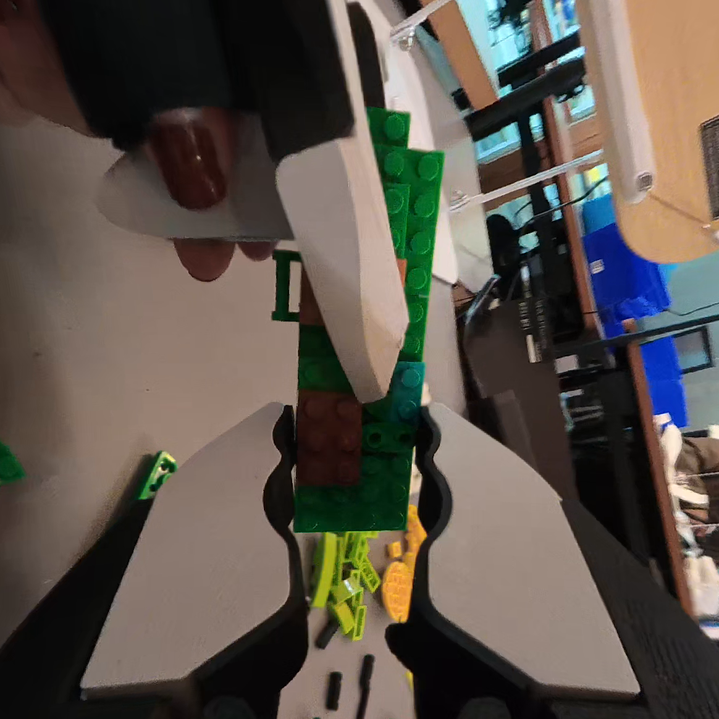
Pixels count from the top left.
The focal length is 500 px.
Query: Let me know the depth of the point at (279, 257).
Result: 120 millimetres.
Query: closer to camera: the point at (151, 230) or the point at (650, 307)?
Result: The point at (151, 230).
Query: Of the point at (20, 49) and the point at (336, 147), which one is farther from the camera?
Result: The point at (20, 49).
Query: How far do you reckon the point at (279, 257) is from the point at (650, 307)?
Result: 1898 millimetres.
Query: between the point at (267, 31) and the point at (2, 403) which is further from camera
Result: The point at (2, 403).
